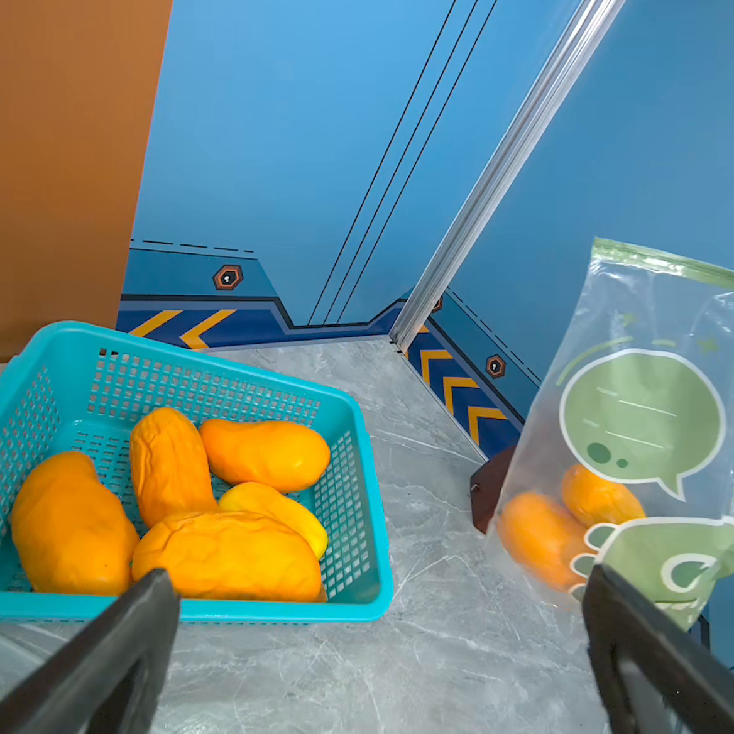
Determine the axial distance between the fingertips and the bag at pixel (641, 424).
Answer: Projected onto the approach axis, the distance from the fingertips to the bag at pixel (641, 424) comes to 19.8 cm.
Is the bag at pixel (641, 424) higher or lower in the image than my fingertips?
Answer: In the image, the bag at pixel (641, 424) appears higher than the fingertips.
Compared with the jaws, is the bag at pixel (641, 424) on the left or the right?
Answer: To bring the tool in line with the bag at pixel (641, 424), nudge it right.
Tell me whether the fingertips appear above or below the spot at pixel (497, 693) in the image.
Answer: In the image, the fingertips are above the spot at pixel (497, 693).
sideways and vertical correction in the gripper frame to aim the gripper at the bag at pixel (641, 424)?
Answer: Aligning the claw with the bag at pixel (641, 424) in the tool frame takes 19.7 cm right and 10.3 cm down.
